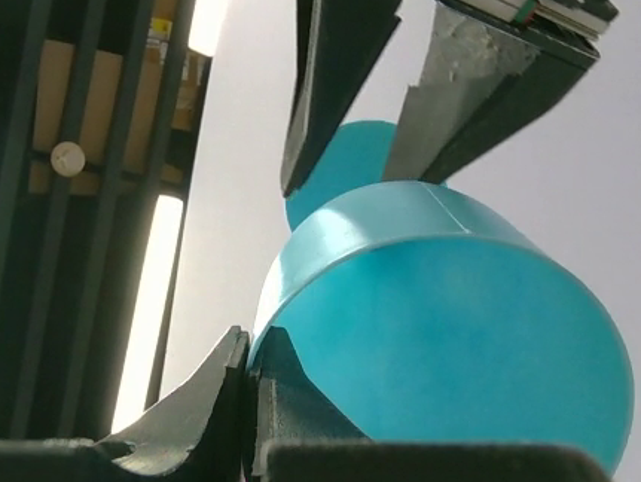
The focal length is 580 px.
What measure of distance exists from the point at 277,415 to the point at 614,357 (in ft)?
0.299

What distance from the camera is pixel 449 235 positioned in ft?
0.422

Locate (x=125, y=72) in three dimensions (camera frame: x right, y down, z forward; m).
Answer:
(-0.632, -0.545, 1.873)

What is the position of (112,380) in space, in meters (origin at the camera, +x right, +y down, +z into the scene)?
(-0.764, 0.510, 2.069)

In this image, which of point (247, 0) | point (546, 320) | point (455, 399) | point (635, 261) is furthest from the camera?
point (247, 0)

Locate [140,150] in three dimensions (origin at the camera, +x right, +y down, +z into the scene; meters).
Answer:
(-0.631, -0.313, 2.018)

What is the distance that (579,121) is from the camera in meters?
0.626

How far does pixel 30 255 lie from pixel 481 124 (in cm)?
188.3

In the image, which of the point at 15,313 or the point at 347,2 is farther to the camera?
the point at 15,313

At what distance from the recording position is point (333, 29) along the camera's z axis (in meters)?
0.161

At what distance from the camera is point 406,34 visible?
0.738 metres

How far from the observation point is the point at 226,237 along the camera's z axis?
955mm

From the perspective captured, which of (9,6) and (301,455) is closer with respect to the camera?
(301,455)

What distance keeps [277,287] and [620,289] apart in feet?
1.785

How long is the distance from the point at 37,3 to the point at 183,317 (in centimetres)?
117.1

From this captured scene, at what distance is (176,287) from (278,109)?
0.372 m

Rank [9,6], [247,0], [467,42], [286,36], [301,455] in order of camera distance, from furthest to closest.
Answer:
[9,6], [247,0], [286,36], [467,42], [301,455]

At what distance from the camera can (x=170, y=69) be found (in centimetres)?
199.7

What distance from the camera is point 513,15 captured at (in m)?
0.166

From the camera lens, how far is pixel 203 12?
2.067m

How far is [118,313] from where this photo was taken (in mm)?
2068

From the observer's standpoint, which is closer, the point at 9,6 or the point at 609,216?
the point at 609,216

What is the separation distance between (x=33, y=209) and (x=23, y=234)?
0.282 feet
